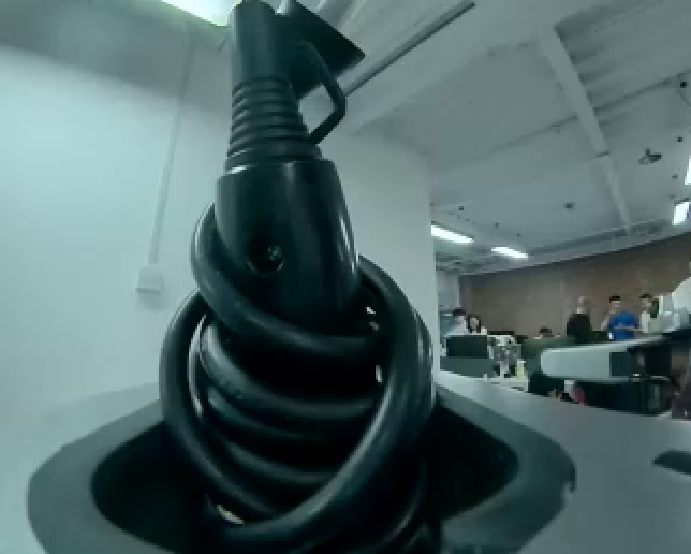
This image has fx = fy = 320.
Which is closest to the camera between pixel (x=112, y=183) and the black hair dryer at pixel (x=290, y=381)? the black hair dryer at pixel (x=290, y=381)
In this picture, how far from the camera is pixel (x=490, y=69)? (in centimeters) approximately 174.3 cm
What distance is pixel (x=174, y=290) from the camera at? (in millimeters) approximately 1219 mm
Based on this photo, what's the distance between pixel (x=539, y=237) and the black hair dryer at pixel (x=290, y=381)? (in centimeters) approximately 637.2 cm
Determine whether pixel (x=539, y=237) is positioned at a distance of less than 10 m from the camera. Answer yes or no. yes
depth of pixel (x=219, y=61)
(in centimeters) approximately 144.2 cm
